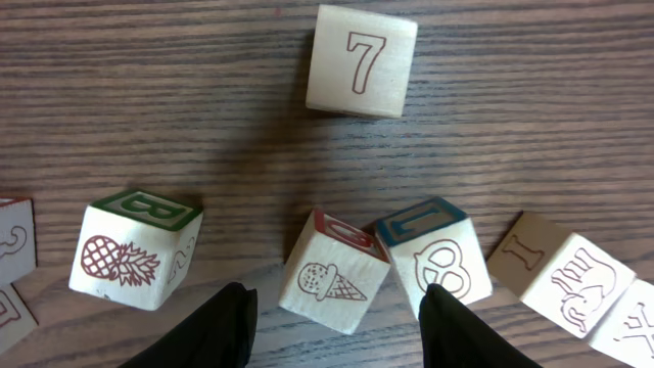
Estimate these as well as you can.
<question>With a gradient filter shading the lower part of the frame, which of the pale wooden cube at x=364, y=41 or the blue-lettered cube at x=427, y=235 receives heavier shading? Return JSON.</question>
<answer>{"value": "the blue-lettered cube"}</answer>
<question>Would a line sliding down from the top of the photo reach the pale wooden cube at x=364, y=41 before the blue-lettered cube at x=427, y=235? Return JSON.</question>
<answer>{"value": "yes"}</answer>
